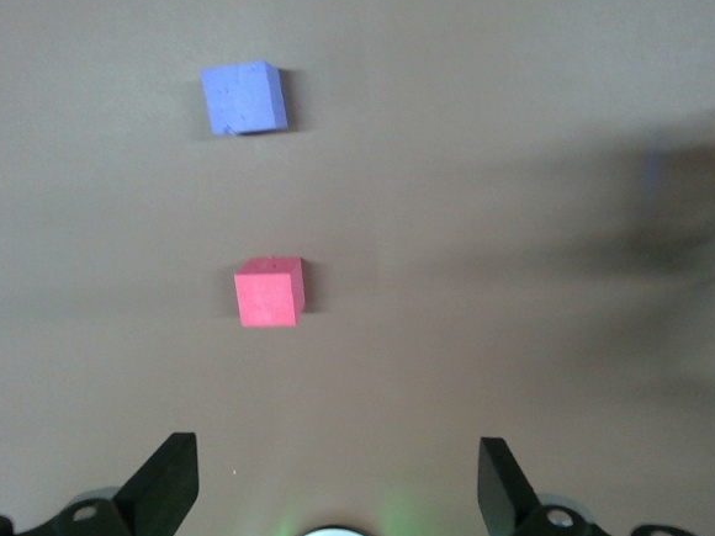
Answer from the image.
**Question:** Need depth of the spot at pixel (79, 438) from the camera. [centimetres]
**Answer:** Looks like 65.2 cm.

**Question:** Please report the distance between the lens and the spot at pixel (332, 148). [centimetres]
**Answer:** 51.5 cm, roughly.

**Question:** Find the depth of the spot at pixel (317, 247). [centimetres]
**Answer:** Maybe 54.9 cm.

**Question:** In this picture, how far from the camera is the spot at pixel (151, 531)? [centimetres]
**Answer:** It's 11.9 cm away.

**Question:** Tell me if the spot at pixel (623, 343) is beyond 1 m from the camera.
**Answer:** No

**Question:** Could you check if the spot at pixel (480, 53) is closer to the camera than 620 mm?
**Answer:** Yes

